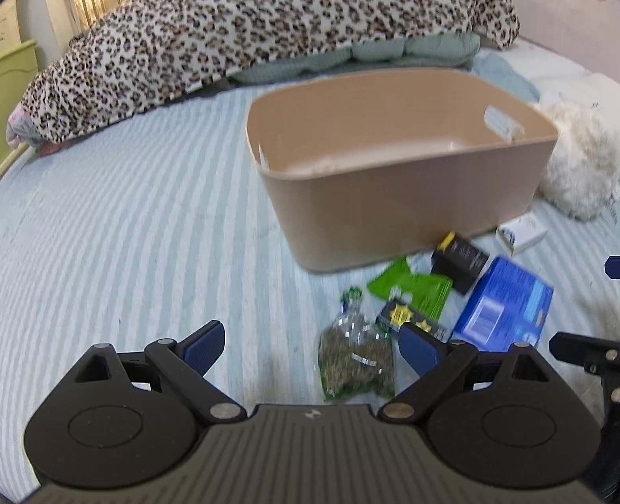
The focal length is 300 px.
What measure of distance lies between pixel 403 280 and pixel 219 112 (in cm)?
48.9

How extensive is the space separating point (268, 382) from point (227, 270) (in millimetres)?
116

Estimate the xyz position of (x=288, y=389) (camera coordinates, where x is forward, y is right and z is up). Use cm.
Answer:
(19.8, -1.6, -10.0)

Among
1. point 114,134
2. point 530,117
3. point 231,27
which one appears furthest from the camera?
point 114,134

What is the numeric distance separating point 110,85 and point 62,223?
0.403 metres

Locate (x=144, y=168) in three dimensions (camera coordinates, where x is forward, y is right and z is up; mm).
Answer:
(413, -269, 135)

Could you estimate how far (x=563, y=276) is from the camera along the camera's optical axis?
0.732 ft

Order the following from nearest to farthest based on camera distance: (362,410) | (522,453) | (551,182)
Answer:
1. (522,453)
2. (362,410)
3. (551,182)

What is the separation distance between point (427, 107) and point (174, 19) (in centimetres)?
57.1

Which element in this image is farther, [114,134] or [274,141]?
[114,134]

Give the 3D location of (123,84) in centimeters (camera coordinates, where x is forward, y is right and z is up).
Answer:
(52.0, -44.9, 40.3)

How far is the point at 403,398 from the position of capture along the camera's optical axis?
64 mm

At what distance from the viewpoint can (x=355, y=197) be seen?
0.191 metres

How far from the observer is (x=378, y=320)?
0.208m

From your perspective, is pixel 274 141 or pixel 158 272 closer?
pixel 158 272

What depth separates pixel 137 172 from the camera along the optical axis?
41.0cm

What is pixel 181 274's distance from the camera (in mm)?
274

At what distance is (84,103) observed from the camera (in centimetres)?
51.7

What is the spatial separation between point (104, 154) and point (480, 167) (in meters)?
0.661

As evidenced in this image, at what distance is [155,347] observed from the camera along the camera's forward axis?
0.285 feet

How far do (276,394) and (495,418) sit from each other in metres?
0.174

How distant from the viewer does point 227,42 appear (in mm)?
506

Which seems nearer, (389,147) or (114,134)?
(389,147)
